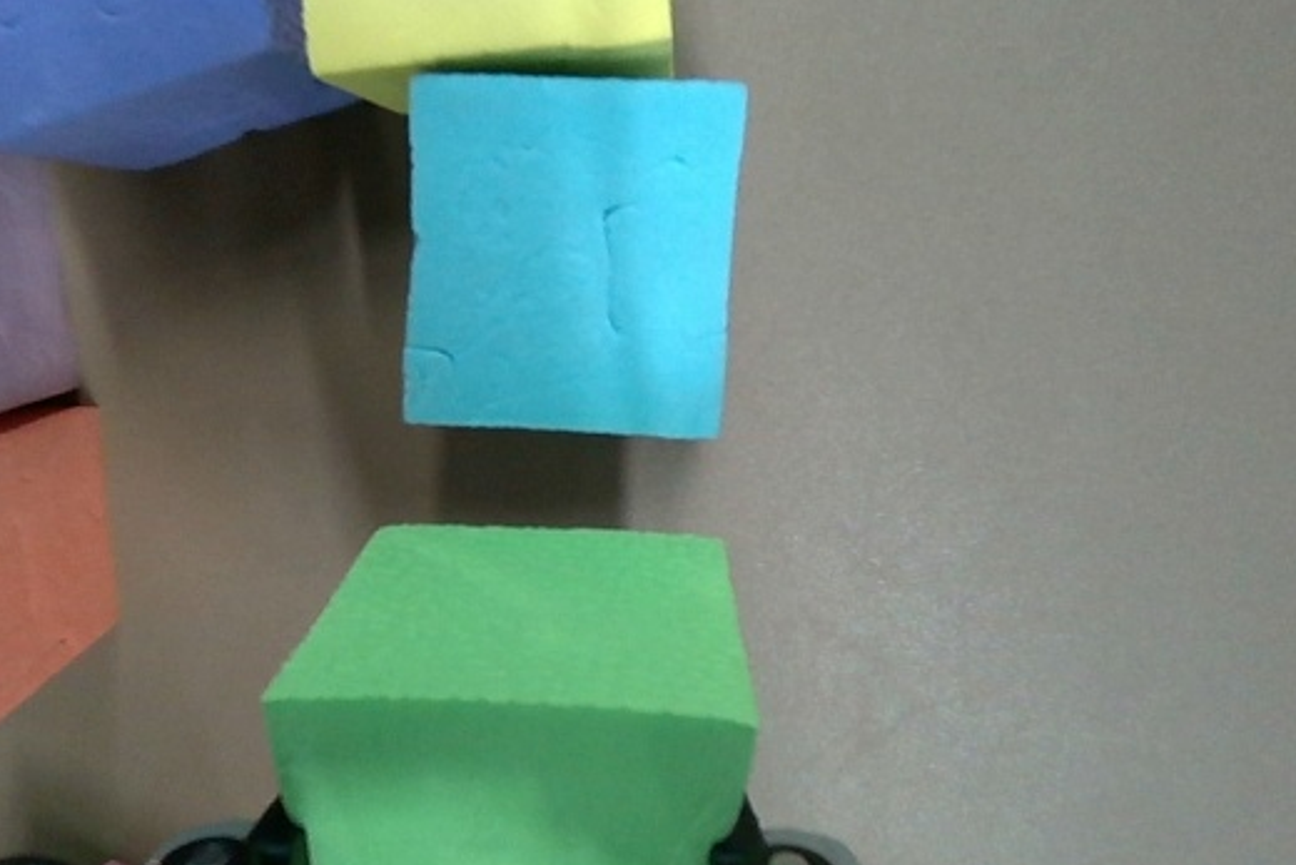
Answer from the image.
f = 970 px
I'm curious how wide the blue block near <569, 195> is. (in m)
0.055
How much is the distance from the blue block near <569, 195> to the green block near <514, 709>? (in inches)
3.5
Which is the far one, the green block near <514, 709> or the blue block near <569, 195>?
blue block
